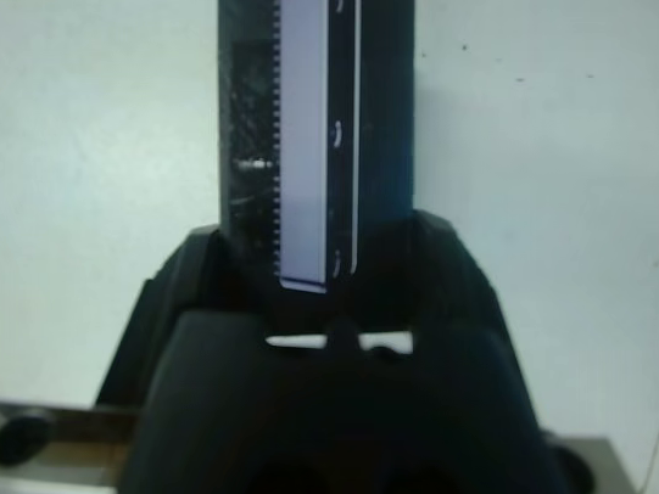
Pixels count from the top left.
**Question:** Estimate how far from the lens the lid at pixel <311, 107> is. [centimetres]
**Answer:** 9.4

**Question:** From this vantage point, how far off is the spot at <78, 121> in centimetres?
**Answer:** 17.0

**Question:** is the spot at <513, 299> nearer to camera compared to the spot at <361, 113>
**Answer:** Nope

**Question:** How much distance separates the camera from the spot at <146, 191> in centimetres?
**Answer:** 17.2

